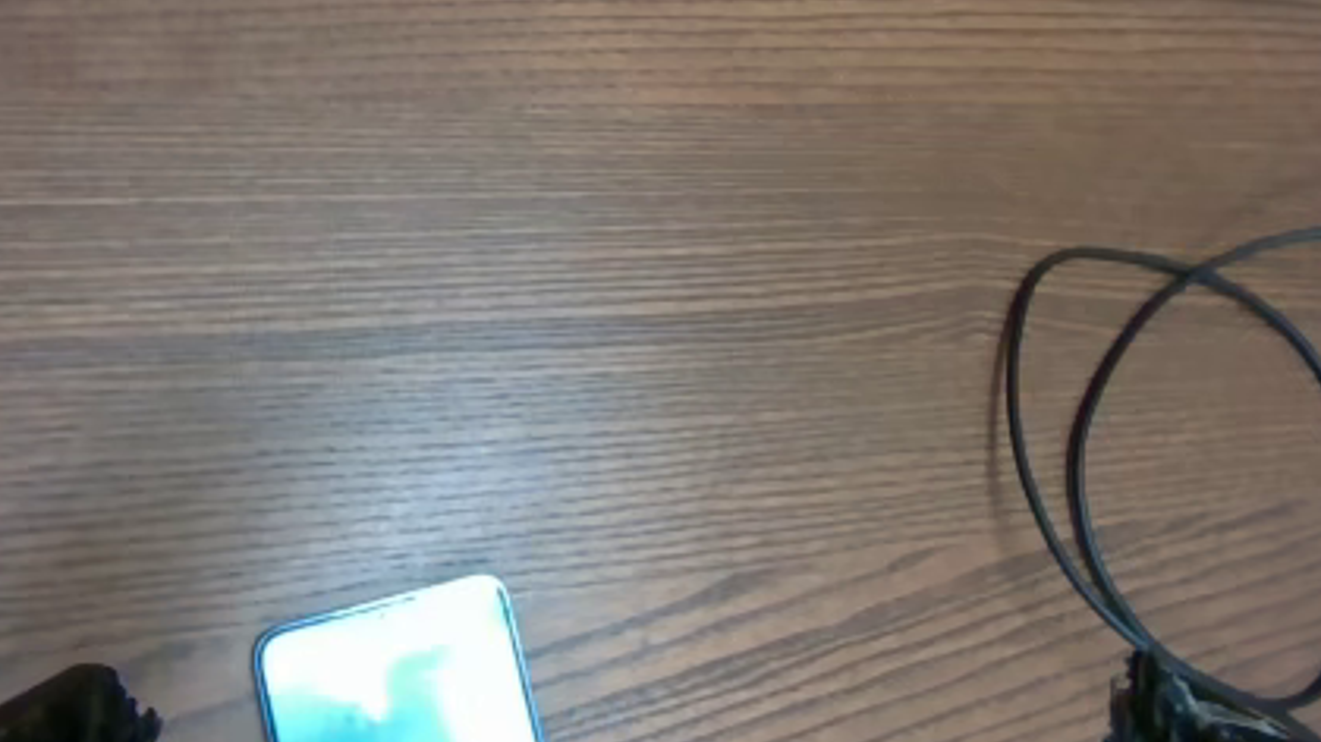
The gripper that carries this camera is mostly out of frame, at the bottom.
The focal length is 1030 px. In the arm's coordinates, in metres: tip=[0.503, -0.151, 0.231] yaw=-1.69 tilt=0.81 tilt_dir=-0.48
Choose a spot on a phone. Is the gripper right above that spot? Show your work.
Phone: at (397, 705)
Where the gripper would land: (361, 673)
Error right in the image ≈ 0.011 m
Error up in the image ≈ -0.009 m
Image right, in the arm's axes = (cos(yaw), sin(yaw)) = (cos(-1.69), sin(-1.69)) = (-0.119, -0.993)
Image up, in the arm's axes = (-sin(yaw), cos(yaw)) = (0.993, -0.119)
Move = error right × image right + error up × image up = 0.011 × (-0.119, -0.993) + (-0.009) × (0.993, -0.119) = (-0.010, -0.010) m
Target = tip + move = (0.503, -0.151) + (-0.010, -0.010) = (0.493, -0.161) m
Distance to move = √((-0.010)² + (-0.010)²) = 0.014 m
Lined up (within 0.02 m)? 0.014 < 0.02, so yes
